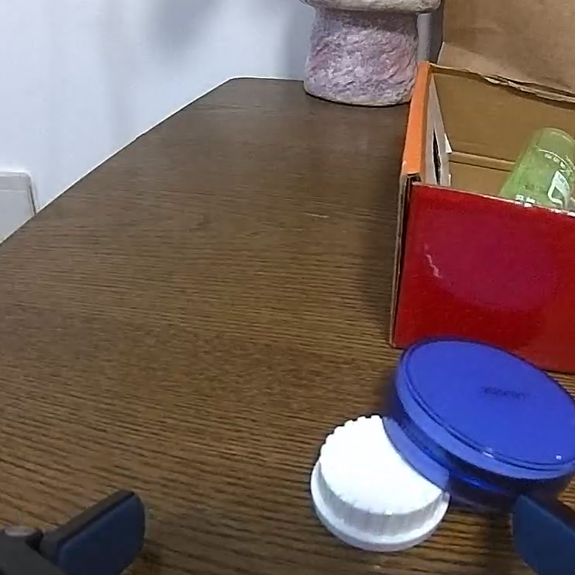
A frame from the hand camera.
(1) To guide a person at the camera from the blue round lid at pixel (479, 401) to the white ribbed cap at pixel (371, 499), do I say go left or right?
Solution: left
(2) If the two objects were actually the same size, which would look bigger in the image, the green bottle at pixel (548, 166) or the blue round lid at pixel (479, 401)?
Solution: the blue round lid
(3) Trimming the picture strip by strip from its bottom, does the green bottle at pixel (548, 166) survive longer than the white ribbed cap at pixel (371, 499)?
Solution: yes
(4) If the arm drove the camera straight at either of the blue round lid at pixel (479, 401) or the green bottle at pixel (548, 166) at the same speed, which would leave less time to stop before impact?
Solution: the blue round lid
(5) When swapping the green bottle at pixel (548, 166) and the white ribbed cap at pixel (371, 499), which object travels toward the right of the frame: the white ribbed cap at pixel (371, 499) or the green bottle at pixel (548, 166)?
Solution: the white ribbed cap
